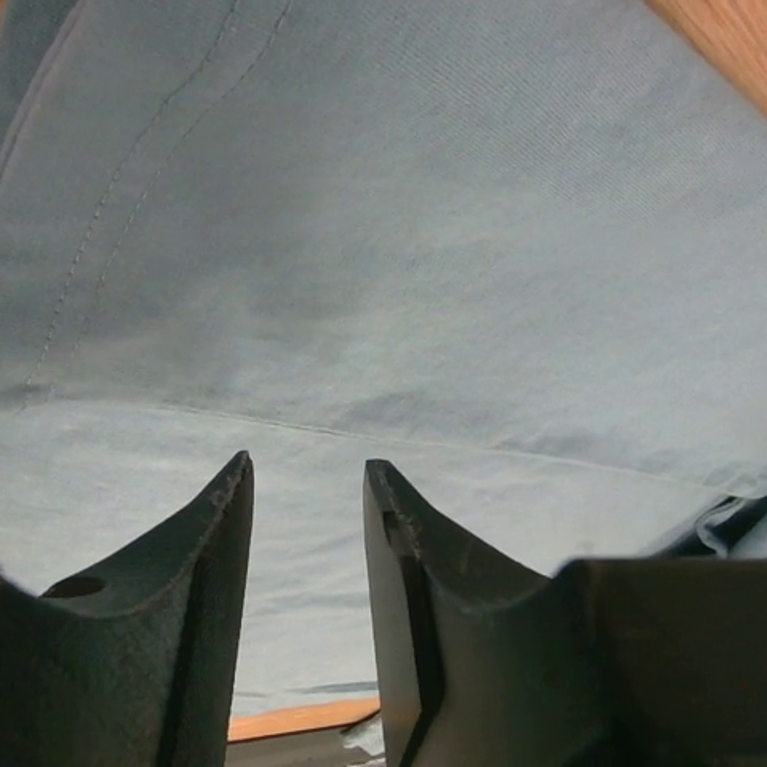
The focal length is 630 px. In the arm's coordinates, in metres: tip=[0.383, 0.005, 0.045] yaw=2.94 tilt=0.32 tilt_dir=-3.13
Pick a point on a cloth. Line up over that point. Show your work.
Cloth: pixel (489, 246)
Spot straight below the gripper: (280, 382)
Error right in the image: about 0.053 m
Error up in the image: about 0.033 m
Image right, in the arm's axes = (cos(yaw), sin(yaw)) = (cos(2.94), sin(2.94)) = (-0.980, 0.200)
Image up, in the arm's axes = (-sin(yaw), cos(yaw)) = (-0.200, -0.980)
Move = error right * image right + error up * image up = 0.053 * (-0.980, 0.200) + 0.033 * (-0.200, -0.980) = (-0.059, -0.022) m
Target = tip + move = (0.383, 0.005) + (-0.059, -0.022) = (0.324, -0.017) m
Length of the move = sqrt((-0.059)^2 + (-0.022)^2) = 0.063 m
Lined up before the move (within 0.02 m)? 0.063 >= 0.02, so no
